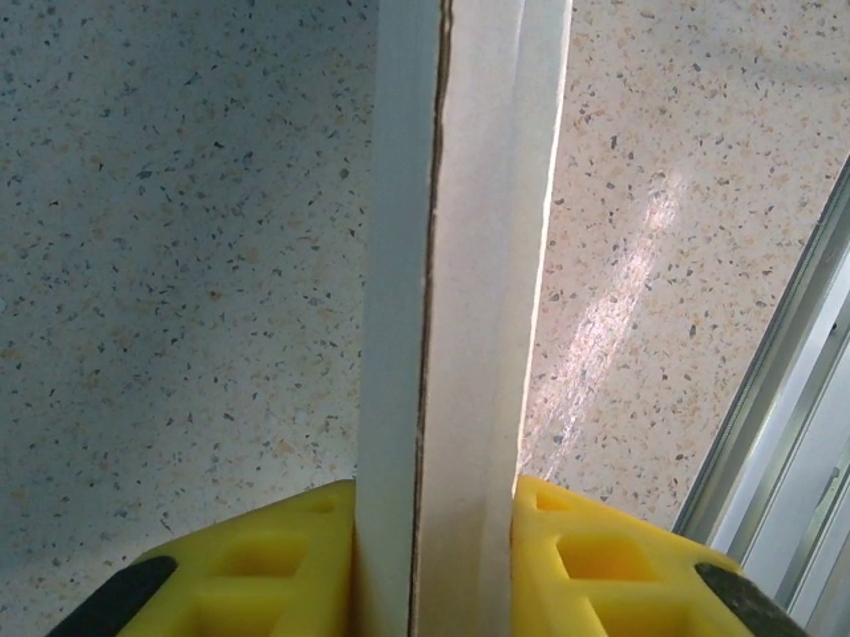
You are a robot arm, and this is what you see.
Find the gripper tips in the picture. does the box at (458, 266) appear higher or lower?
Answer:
The box at (458, 266) is higher in the picture.
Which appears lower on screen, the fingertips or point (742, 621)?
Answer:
Point (742, 621) is lower in the picture.
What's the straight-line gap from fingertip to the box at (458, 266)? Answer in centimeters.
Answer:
My estimate: 4.8 centimeters.
